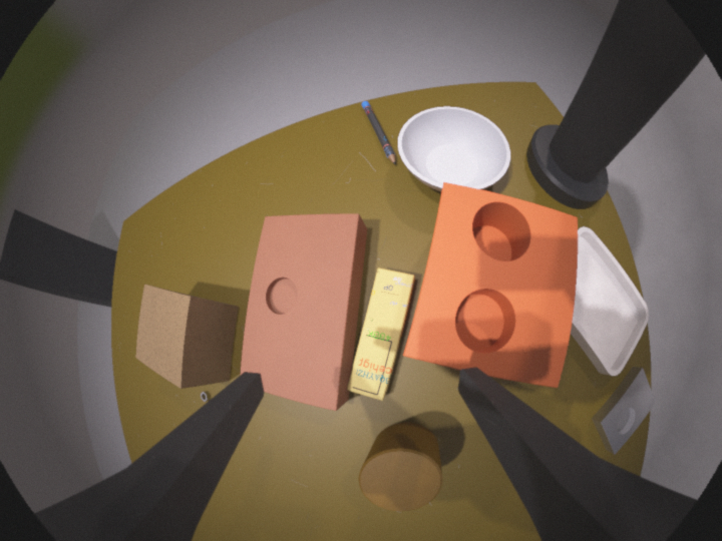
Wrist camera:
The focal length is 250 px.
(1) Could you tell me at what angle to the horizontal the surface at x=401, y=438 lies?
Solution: 90°
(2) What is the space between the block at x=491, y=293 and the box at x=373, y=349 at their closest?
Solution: 7 mm
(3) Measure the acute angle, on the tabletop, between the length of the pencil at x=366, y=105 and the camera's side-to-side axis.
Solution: 74°
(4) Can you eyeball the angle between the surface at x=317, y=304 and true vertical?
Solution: 90°
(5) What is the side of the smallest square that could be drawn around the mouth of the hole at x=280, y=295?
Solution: 28 mm
